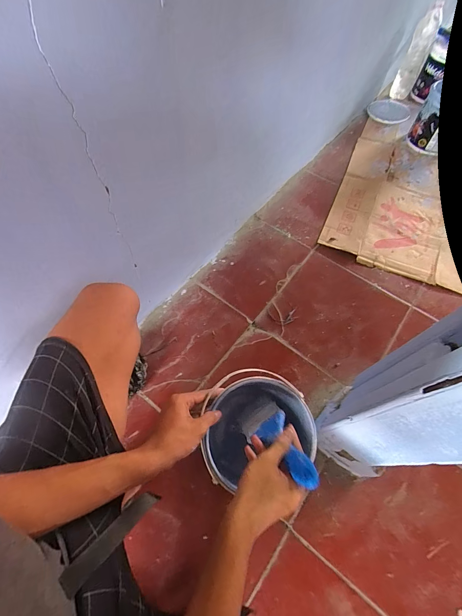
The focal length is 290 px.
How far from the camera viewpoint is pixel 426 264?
917 millimetres

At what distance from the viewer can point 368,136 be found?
4.135ft

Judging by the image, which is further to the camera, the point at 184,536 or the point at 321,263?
the point at 321,263

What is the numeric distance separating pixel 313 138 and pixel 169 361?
0.92 metres

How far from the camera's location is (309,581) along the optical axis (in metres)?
0.54

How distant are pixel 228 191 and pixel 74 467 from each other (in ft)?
2.34

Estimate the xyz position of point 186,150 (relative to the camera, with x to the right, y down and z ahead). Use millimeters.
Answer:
(-91, -319, 589)

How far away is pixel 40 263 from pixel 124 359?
18.5cm

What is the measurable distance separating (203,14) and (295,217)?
2.127ft

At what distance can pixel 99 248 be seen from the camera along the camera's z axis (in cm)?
48.5

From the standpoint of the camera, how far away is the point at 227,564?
0.30 meters

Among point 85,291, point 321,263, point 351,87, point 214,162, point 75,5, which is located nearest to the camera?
point 75,5

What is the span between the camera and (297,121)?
85.9cm

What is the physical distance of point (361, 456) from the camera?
0.51 meters

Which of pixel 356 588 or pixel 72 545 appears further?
pixel 356 588

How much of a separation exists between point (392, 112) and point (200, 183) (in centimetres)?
121.7

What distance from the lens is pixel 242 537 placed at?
318 millimetres

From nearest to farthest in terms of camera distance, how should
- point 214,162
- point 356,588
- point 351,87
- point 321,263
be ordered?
point 356,588, point 214,162, point 321,263, point 351,87

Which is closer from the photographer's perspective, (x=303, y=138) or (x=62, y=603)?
(x=62, y=603)

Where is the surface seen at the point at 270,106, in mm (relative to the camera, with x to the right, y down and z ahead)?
(97, -493, 711)

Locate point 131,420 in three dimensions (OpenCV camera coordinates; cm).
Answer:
(-22.5, 25.5, 65.9)

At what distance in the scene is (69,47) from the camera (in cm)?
32.6

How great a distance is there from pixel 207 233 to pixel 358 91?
1.01 meters
